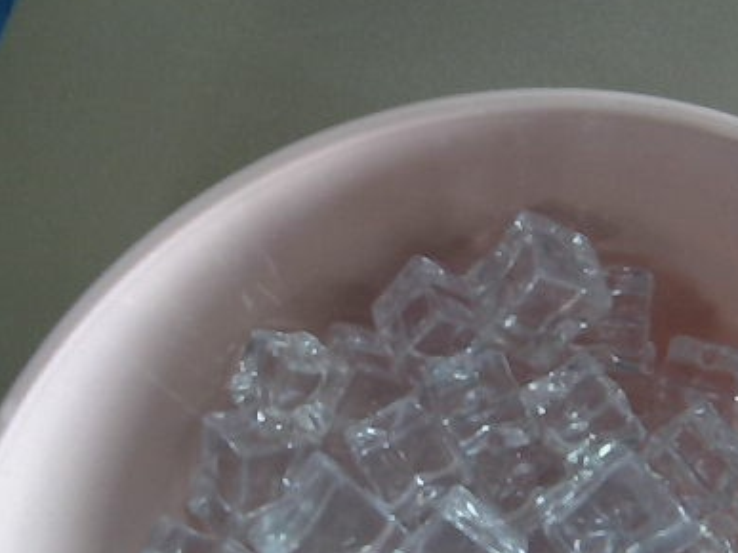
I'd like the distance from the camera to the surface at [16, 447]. Around 15.7 centimetres
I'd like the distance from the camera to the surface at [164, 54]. Around 24.9 centimetres
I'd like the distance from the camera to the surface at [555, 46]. Around 24.6 centimetres
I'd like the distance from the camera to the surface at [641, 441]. Around 19.1 centimetres
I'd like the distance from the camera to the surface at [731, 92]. Around 24.4 centimetres
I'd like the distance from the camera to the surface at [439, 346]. Around 19.4 centimetres
